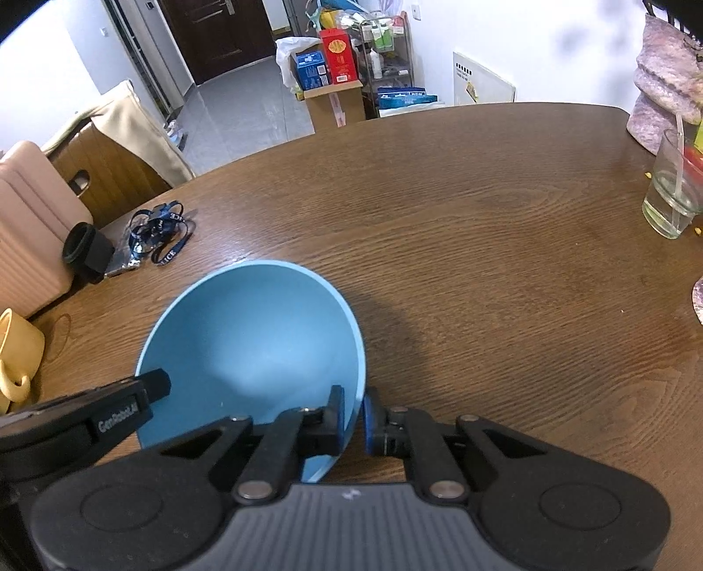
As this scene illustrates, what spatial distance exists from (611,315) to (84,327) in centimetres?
57.9

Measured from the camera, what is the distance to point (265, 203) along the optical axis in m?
0.35

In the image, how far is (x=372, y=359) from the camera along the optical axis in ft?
0.78

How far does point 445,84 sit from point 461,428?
1.59m

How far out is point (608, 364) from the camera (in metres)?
0.20

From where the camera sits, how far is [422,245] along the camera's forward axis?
0.28 meters

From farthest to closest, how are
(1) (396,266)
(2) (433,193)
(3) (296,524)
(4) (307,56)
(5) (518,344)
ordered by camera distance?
(4) (307,56)
(2) (433,193)
(1) (396,266)
(5) (518,344)
(3) (296,524)

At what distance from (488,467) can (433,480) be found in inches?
0.63

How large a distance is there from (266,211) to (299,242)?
0.07 m

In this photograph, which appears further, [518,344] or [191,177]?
[191,177]

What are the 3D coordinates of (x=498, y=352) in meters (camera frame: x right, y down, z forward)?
(0.105, 0.026, 0.221)

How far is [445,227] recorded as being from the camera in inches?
11.18

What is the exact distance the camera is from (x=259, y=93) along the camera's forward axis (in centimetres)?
251.2

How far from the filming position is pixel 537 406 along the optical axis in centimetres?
19.6

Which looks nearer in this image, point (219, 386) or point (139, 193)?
point (219, 386)

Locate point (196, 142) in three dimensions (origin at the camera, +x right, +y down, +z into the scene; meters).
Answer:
(-1.327, -1.473, 2.232)

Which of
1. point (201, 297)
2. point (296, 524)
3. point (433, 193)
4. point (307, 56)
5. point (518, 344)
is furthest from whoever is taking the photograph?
point (307, 56)

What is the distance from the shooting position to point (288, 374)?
20.5 cm

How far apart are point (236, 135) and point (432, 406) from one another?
258.4 centimetres

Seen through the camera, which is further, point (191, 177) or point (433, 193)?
point (191, 177)

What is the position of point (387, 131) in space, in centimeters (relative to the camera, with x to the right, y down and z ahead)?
(4.4, -24.4, 38.0)

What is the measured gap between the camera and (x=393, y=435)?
93mm

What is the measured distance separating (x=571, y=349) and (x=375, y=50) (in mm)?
1740
